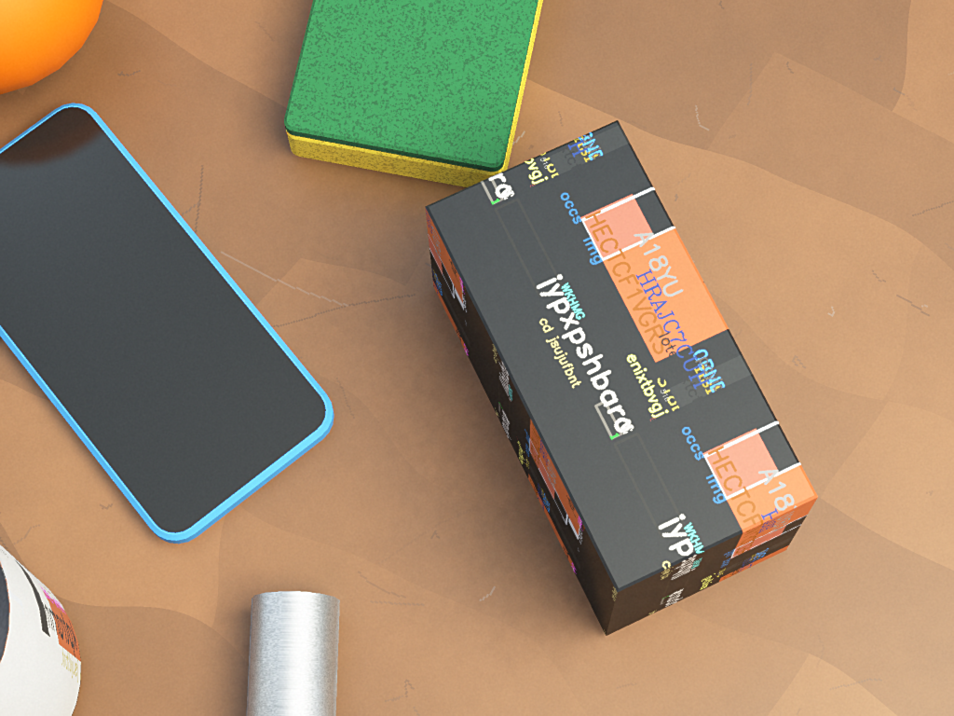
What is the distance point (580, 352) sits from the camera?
63.0 centimetres

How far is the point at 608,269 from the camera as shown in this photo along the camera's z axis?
0.64m

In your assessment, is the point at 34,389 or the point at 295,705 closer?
the point at 295,705

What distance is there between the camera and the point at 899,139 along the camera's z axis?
0.73 meters

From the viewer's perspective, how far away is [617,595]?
61.6 centimetres

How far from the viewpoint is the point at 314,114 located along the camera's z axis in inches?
27.85

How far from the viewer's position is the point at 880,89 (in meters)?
0.73

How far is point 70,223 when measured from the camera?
28.19 inches

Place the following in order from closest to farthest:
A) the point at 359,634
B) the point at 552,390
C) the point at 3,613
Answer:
the point at 3,613 < the point at 552,390 < the point at 359,634

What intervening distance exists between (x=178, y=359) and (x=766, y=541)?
7.67 inches

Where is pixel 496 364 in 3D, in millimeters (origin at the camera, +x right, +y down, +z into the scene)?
(6, 2, 647)

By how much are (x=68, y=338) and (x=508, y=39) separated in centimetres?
17.1

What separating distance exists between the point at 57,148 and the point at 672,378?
8.97 inches

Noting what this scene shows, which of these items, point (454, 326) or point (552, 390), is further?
point (454, 326)

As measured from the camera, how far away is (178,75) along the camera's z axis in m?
0.74

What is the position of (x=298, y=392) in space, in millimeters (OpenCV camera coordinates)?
(-56, 11, 699)

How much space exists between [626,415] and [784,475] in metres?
0.05
